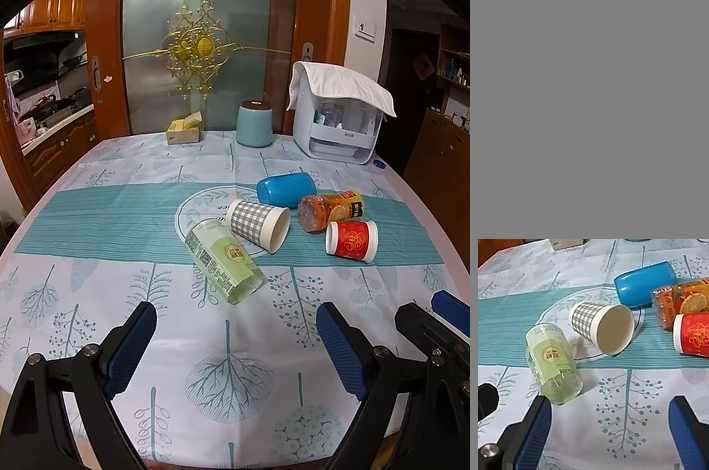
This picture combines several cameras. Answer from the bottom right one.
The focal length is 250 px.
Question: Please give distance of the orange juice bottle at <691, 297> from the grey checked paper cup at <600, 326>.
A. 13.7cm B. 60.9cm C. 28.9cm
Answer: A.

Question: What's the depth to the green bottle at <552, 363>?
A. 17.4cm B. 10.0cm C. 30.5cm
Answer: C.

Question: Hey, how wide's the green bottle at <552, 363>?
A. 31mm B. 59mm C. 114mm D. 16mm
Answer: B.

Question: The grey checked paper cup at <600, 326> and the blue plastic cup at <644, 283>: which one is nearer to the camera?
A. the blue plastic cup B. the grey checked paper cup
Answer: B.

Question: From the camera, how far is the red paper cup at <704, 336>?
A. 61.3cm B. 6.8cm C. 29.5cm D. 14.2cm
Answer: C.

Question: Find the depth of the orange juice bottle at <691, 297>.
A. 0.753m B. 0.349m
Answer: B.

